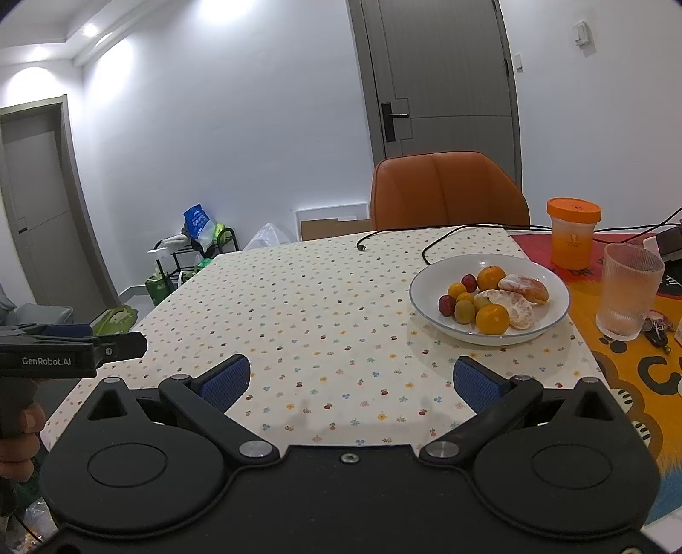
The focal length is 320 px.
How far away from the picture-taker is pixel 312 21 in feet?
4.68

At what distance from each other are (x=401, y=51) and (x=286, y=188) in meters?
1.11

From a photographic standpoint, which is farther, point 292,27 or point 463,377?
point 292,27

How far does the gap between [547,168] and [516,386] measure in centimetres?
166.0

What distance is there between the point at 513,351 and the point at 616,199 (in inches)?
36.83

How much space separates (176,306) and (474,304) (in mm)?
525

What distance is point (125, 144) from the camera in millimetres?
1915

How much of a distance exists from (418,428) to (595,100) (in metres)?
1.22

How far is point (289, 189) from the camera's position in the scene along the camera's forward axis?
194.0 centimetres

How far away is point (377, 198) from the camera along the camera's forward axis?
781 millimetres

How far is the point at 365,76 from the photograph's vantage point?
1.56 metres

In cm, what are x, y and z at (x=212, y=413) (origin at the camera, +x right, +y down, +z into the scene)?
(-3.4, 3.2, 6.9)

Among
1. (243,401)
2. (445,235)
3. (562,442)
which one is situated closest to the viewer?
(562,442)

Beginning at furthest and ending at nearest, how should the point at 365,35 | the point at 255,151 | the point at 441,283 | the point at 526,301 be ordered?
1. the point at 255,151
2. the point at 365,35
3. the point at 441,283
4. the point at 526,301

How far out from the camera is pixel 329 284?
1.773ft

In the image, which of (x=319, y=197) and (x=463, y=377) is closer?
(x=463, y=377)

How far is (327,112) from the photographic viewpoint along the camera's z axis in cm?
169.5

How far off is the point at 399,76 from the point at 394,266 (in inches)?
59.79

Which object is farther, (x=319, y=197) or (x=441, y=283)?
(x=319, y=197)

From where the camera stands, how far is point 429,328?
1.272 ft

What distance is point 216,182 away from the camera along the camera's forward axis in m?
1.98

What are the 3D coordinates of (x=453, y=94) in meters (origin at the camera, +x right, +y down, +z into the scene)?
(0.589, -1.082, 1.533)

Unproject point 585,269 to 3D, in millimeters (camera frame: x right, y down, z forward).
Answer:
(416, -25, 453)
